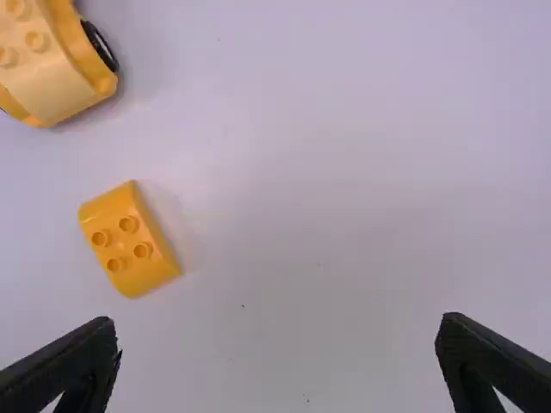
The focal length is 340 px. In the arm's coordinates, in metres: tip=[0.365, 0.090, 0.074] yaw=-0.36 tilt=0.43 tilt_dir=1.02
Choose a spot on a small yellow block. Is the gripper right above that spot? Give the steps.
Small yellow block: at (123, 232)
Going straight down, the gripper lands at: (263, 262)
Error right in the image: about -0.074 m
Error up in the image: about 0.021 m
Image right, in the arm's axes = (cos(yaw), sin(yaw)) = (cos(-0.36), sin(-0.36)) = (0.936, -0.352)
Image up, in the arm's axes = (-sin(yaw), cos(yaw)) = (0.352, 0.936)
Move = error right * image right + error up * image up = -0.074 * (0.936, -0.352) + 0.021 * (0.352, 0.936) = (-0.062, 0.046) m
Goal = tip + move = (0.365, 0.090) + (-0.062, 0.046) = (0.303, 0.136) m
Distance to move = sqrt((-0.062)^2 + 0.046^2) = 0.077 m
Lined up (within 0.02 m)? 0.077 >= 0.02, so no
